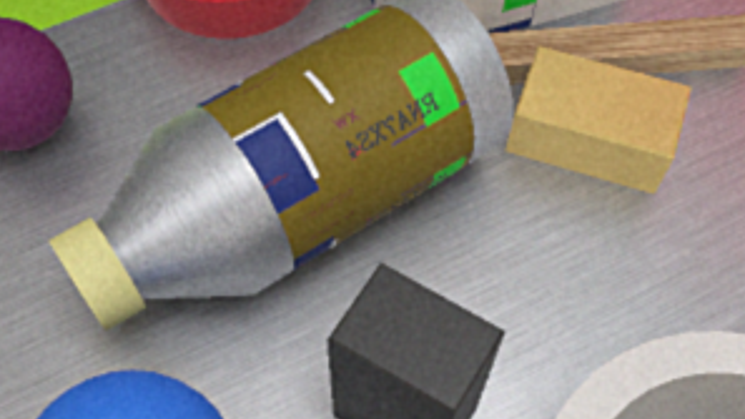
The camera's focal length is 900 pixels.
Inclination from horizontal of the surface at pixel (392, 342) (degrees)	0 deg
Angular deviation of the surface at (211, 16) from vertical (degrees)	5 deg
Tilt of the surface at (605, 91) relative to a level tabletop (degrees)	0 deg
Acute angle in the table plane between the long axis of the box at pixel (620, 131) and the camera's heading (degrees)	72 deg
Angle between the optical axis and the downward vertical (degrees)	31 deg
